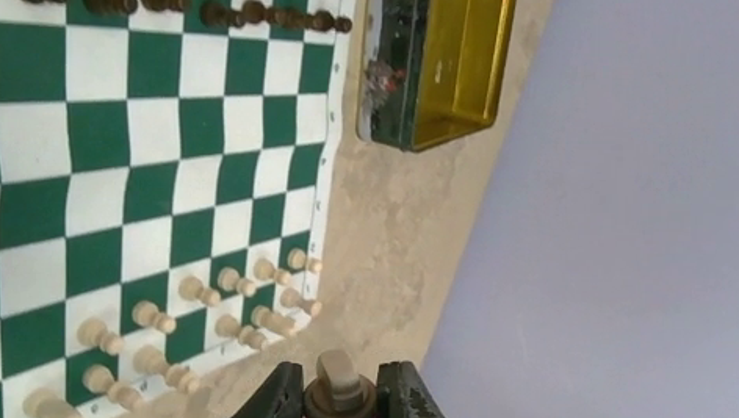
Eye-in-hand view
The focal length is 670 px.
Operator: So which is further, the spot at (473,349) or the spot at (345,376)?
Robot: the spot at (473,349)
Operator: So which is further, the spot at (248,133) or the spot at (456,174)?
Robot: the spot at (456,174)
Operator: Compute the depth of the spot at (639,271) in camera coordinates. I need it in metres.
Robot: Depth: 0.805 meters.
Operator: Find the depth of the spot at (724,99). I need it in metres.
Robot: That's 0.809 meters.
Operator: Distance from the spot at (724,99) to the spot at (248,133) (metres)?
Robot: 0.623 meters or so.
Operator: Estimate the camera's range to the spot at (529,154). I need it in metres.
Robot: About 0.903 meters from the camera.
Operator: Measure the straight-line distance from the spot at (529,154) to the spot at (345,376). I need it in metres.
Robot: 0.805 meters
